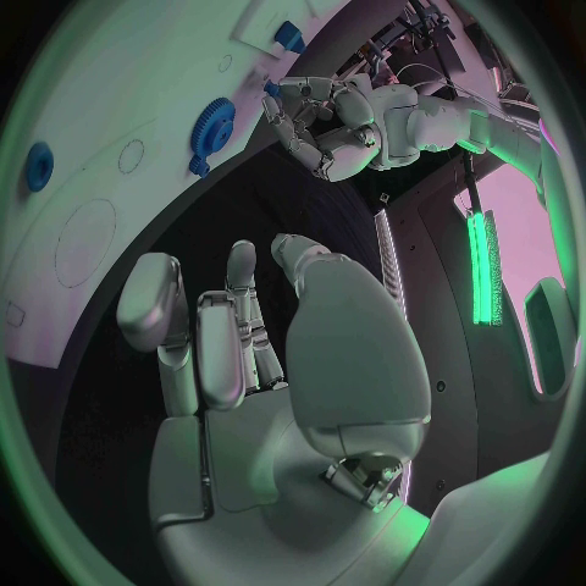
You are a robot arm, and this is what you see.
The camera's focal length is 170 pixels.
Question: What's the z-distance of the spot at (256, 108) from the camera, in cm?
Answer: I'd estimate 20 cm.

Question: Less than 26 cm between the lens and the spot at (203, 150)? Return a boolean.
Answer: True

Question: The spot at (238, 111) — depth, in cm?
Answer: I'd estimate 17 cm.

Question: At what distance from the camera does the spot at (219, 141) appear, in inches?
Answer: About 6 in.

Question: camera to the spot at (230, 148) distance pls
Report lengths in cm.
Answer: About 23 cm.

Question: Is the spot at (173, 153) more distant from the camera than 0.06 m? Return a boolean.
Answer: True

